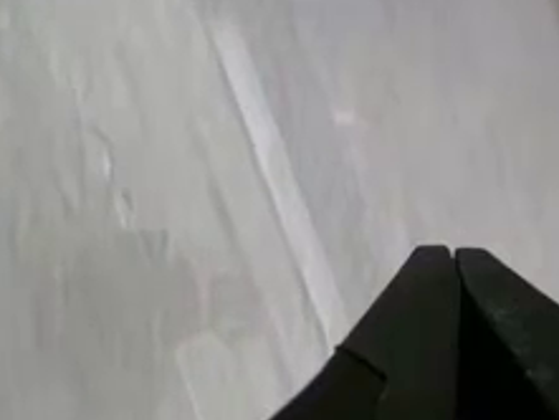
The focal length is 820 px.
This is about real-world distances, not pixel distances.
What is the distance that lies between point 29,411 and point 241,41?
18.3 cm

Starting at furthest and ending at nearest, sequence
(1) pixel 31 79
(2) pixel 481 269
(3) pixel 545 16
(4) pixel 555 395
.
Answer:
(3) pixel 545 16
(1) pixel 31 79
(2) pixel 481 269
(4) pixel 555 395

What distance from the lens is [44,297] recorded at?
1.174 ft

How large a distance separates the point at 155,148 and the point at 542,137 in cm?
19.0

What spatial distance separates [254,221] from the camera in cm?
37.5

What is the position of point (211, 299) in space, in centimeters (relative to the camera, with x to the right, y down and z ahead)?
(-2.9, 3.9, 37.0)

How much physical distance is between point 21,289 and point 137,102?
0.093 m

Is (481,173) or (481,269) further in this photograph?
(481,173)

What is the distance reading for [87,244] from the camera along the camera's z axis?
1.188ft

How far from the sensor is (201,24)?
14.83 inches

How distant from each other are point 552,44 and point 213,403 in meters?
0.242

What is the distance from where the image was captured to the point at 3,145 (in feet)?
1.177

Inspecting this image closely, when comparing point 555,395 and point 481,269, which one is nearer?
point 555,395

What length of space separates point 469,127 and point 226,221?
0.127 m

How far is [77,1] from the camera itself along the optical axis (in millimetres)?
368

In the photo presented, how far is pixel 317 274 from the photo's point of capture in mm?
379

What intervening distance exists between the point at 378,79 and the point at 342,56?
0.020 metres

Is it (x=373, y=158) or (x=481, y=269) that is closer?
(x=481, y=269)

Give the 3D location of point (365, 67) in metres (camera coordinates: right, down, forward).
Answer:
(0.042, -0.069, 0.389)

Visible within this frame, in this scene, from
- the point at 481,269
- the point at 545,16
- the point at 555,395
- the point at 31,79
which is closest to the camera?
the point at 555,395

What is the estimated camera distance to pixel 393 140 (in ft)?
1.276

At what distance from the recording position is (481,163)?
0.396m

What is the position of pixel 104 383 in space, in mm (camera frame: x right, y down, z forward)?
(-72, 72, 360)
